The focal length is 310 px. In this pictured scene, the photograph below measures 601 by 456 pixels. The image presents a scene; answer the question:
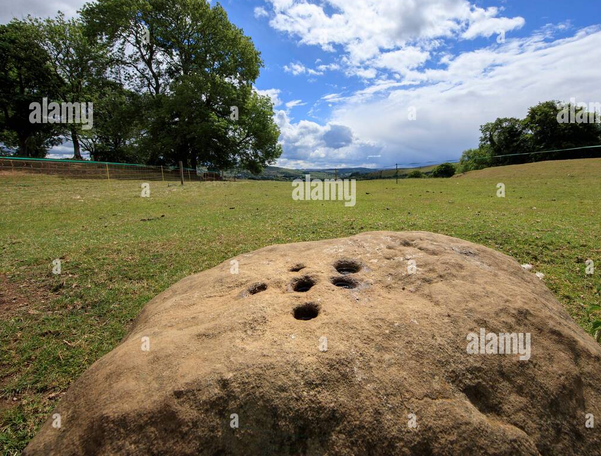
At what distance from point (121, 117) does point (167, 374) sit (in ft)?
148

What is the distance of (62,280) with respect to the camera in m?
6.54

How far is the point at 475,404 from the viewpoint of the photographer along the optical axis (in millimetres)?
2025

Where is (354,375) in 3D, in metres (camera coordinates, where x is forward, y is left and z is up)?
(2.04, -0.37, -0.98)

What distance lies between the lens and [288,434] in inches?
71.9

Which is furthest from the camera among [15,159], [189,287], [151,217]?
[15,159]

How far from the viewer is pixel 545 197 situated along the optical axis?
14.7 meters

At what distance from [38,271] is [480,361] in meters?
8.17

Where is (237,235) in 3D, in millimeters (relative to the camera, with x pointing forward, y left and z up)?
(9563, 1892, -201)

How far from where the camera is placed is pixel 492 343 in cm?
237

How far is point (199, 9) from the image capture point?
3735 cm

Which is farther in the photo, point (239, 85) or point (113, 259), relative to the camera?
point (239, 85)

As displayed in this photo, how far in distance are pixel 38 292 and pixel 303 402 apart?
640 cm

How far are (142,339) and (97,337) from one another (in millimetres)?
2820

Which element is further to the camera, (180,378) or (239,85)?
(239,85)

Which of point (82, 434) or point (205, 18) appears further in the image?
point (205, 18)

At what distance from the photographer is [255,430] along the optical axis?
5.99 ft

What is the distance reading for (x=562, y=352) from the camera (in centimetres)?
241

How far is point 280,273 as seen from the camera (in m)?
3.64

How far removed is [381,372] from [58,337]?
4951mm

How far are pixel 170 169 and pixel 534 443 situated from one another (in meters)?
39.2

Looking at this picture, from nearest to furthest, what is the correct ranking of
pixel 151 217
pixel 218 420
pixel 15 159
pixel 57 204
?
1. pixel 218 420
2. pixel 151 217
3. pixel 57 204
4. pixel 15 159

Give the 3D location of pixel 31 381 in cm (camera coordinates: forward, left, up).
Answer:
(398, 318, -182)
